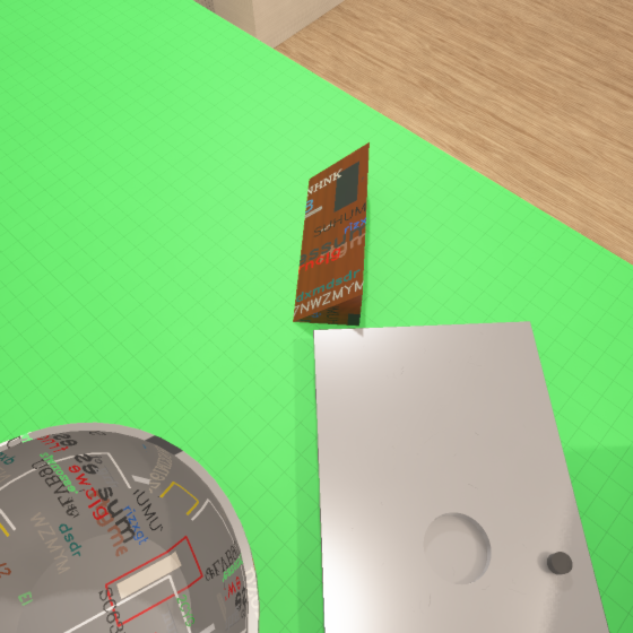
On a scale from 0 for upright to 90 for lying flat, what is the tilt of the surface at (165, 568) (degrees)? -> 90 degrees
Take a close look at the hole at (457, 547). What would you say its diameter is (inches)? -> 1.2in
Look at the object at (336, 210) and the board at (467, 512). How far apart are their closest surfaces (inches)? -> 0.4in
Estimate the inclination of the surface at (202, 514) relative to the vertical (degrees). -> 34 degrees
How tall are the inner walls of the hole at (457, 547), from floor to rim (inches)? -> 0.3in
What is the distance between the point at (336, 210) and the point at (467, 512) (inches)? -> 7.2in
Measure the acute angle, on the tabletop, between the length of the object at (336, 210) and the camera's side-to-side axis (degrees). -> 85 degrees
